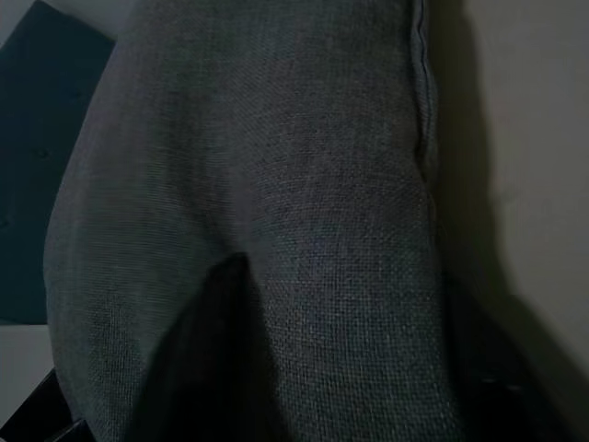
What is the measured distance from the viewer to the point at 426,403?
2.72 inches

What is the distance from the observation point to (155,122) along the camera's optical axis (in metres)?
0.128

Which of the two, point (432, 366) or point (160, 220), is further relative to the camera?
point (160, 220)

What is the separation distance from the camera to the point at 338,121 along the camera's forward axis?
0.097 metres

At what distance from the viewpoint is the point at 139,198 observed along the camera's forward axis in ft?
0.404

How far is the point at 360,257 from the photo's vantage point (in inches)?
3.20

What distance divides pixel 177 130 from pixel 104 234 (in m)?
0.043

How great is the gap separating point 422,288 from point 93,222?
0.109 metres

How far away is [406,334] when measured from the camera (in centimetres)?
7.4

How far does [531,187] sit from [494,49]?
4.5 centimetres

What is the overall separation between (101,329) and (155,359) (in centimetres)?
5.3

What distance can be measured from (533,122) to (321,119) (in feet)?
0.197

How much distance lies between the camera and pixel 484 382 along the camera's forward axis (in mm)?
65

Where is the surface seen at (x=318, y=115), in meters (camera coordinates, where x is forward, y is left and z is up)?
(0.099, -0.006, 0.027)

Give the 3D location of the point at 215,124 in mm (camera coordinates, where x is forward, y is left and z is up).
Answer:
(120, 25, 30)

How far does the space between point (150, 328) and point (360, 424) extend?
2.60 inches

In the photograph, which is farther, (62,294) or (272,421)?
(62,294)

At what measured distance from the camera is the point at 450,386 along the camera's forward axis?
0.226 feet

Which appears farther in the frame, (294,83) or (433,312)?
(294,83)

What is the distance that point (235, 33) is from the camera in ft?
0.407

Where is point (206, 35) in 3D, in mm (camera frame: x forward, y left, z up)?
(129, 31, 63)
